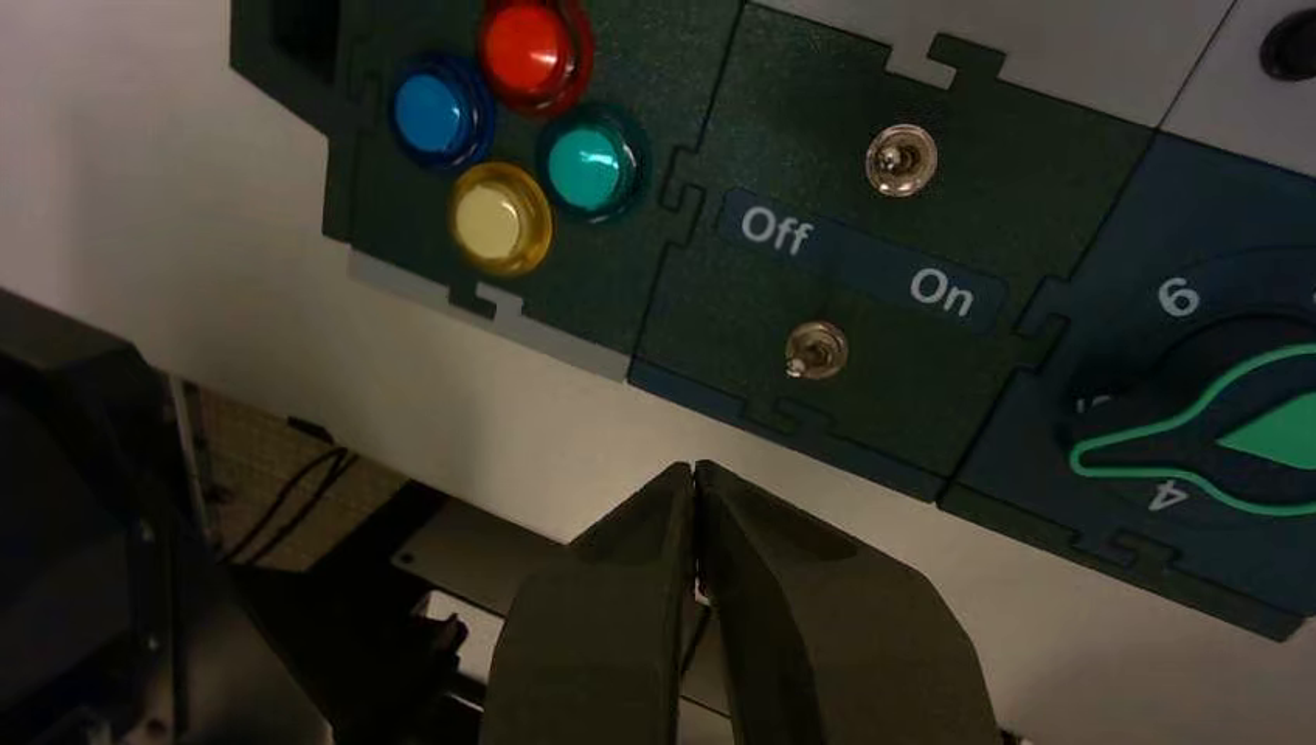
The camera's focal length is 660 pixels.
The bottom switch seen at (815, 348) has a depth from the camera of 18.3 centimetres.
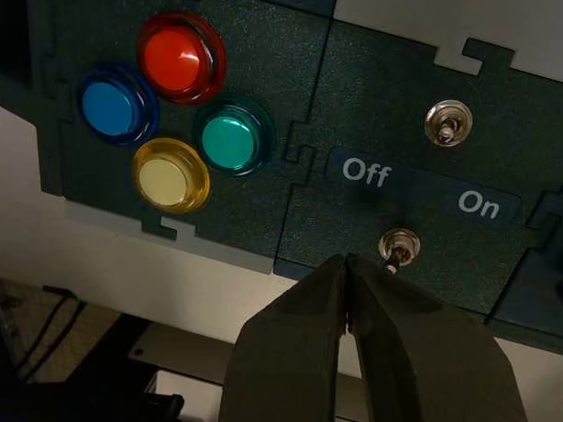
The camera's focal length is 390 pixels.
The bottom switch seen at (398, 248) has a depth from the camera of 16.2 centimetres.
